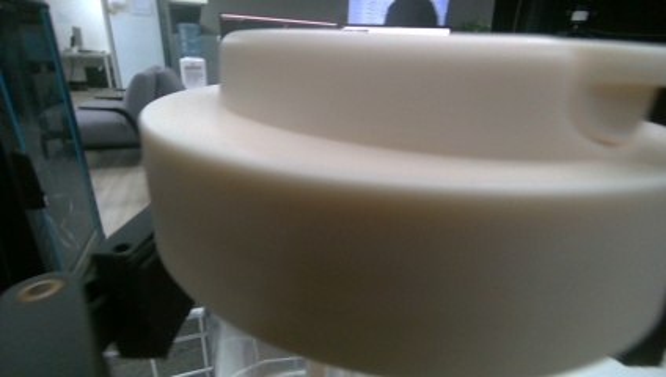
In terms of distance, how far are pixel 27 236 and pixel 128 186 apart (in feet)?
5.564

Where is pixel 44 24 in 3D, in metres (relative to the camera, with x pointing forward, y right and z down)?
(1.265, -1.077, -0.614)

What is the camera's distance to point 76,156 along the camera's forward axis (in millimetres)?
1480

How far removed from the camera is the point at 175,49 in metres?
3.681

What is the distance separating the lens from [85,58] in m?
3.647

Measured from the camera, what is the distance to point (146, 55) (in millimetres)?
3657

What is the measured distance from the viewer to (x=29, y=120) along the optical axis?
113.2cm

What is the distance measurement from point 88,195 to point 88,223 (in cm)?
13.4

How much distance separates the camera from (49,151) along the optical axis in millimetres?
1241

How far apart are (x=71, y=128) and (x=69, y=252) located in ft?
1.744

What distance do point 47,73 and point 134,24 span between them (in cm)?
275.9

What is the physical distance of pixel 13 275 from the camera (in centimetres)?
104.0

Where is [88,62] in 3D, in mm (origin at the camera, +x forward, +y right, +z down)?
(3655, -2644, -1372)

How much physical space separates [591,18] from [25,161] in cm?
187.3

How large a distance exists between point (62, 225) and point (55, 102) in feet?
1.594

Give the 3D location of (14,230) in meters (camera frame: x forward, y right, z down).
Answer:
(1.015, -0.954, 0.124)

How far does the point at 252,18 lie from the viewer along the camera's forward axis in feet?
5.614

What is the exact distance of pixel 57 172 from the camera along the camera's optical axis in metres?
1.287
